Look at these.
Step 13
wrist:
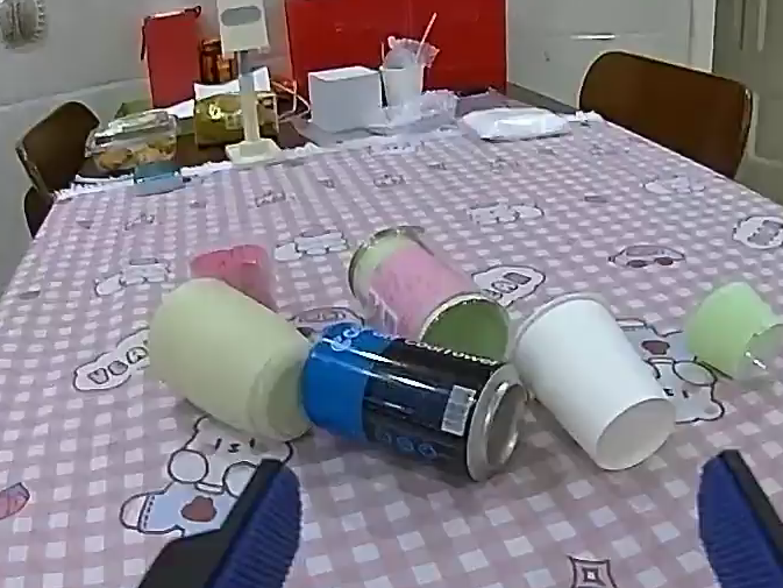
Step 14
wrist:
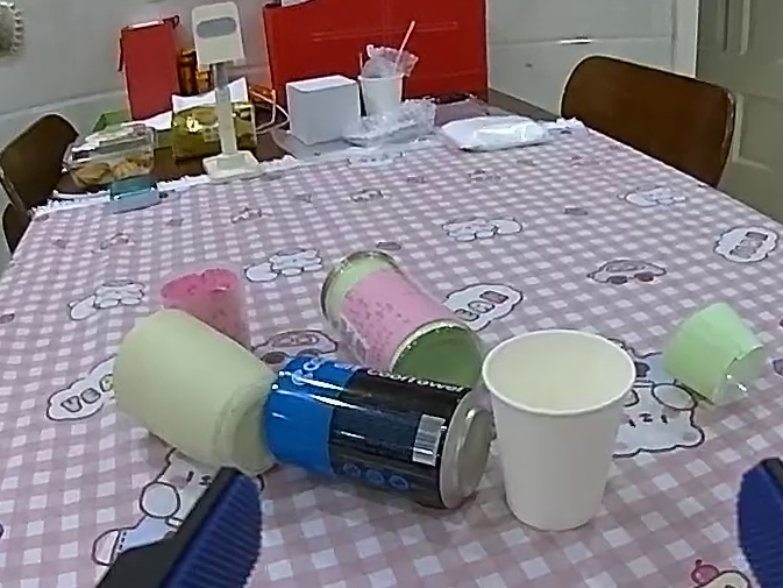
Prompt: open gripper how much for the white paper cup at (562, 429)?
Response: Looks like 6.2 centimeters.

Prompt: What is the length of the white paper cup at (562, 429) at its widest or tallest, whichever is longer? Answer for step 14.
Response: around 10.4 centimeters

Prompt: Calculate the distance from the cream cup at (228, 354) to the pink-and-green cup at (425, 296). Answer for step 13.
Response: Best guess: 12.8 centimeters.

